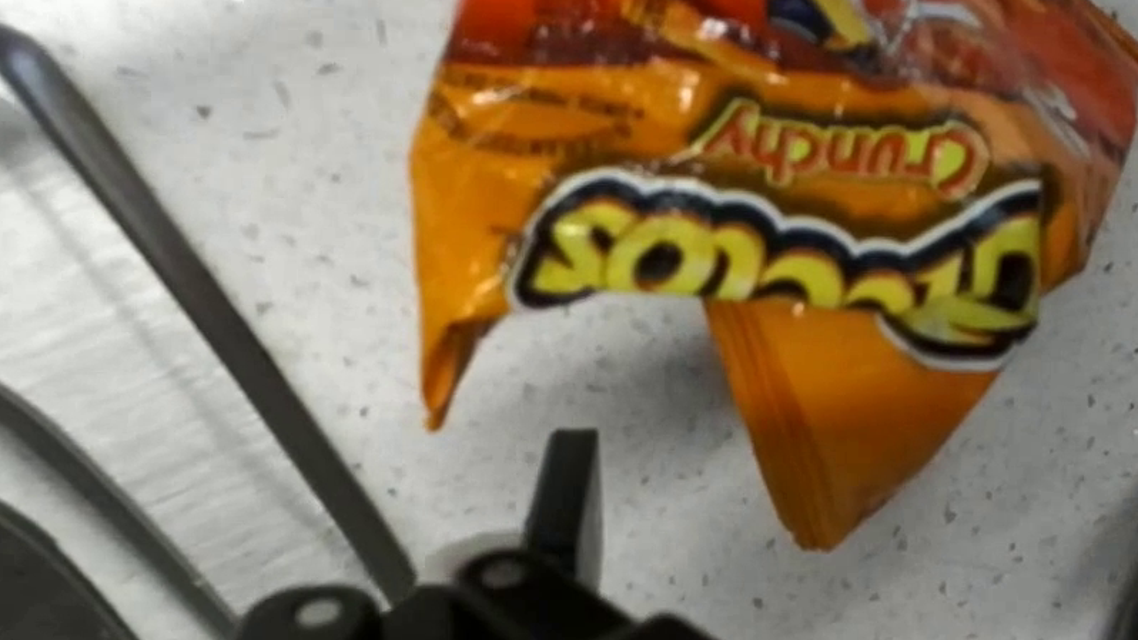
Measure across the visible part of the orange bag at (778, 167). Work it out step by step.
True span ≈ 8.9 cm
Edges: (443, 59), (1079, 265)
Apparent span = √((1079 − 443)² + (265 − 59)²) = 669 px
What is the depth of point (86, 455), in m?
0.175
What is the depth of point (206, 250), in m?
0.170
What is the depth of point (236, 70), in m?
0.161
